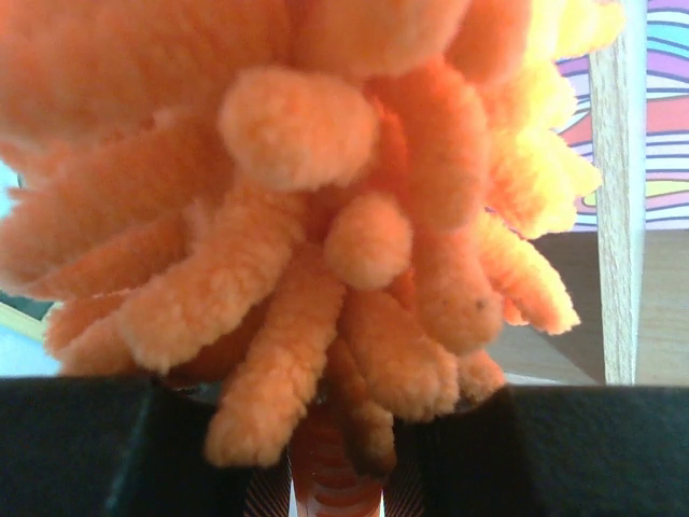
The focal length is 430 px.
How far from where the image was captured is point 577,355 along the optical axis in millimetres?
215

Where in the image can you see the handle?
(334,474)

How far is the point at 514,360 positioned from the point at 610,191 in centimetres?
11.3

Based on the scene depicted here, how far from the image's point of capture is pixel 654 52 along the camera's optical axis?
460 mm

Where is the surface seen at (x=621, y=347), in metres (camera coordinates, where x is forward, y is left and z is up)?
(0.183, -0.120, -0.036)

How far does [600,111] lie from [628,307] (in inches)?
3.22

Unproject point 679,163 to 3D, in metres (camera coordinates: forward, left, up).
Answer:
(0.502, -0.399, 0.119)

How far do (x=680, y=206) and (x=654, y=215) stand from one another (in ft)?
0.094

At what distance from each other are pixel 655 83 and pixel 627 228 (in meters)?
0.446

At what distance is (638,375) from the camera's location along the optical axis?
0.196m

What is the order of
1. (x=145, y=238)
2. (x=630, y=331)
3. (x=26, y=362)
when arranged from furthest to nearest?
(x=26, y=362) > (x=630, y=331) > (x=145, y=238)

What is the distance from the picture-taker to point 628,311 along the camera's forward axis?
6.82 inches

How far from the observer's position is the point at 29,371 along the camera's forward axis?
0.712ft

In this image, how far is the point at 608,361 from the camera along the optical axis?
7.46 inches

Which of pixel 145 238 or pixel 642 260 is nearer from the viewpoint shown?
pixel 145 238

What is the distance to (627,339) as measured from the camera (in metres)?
0.180

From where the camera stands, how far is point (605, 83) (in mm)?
133

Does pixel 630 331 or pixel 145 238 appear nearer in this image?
pixel 145 238
